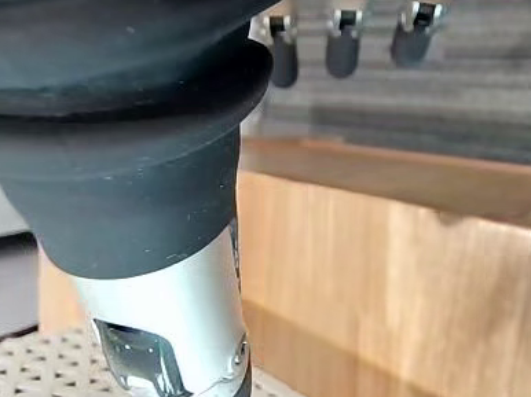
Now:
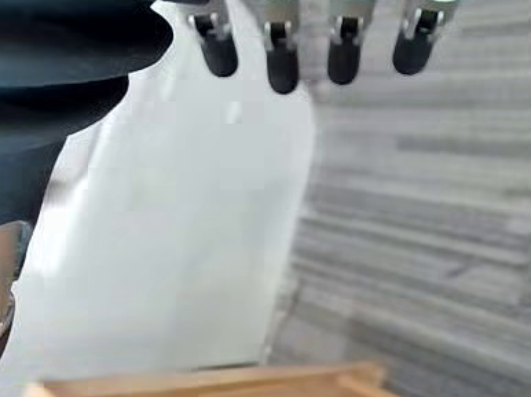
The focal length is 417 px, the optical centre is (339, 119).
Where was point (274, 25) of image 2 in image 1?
on the gripper
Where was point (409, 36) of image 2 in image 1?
on the gripper
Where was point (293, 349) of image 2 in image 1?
[284, 127]
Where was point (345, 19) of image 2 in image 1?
on the gripper
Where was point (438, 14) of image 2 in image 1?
on the gripper
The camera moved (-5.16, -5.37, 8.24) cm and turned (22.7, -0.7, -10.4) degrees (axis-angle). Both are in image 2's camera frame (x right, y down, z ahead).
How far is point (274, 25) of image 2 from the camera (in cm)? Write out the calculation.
In image 1: it moves with the camera, so can't triangulate
Depth ≈ 13.1 cm
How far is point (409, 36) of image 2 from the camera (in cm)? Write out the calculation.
In image 1: it moves with the camera, so can't triangulate
Depth ≈ 14.5 cm
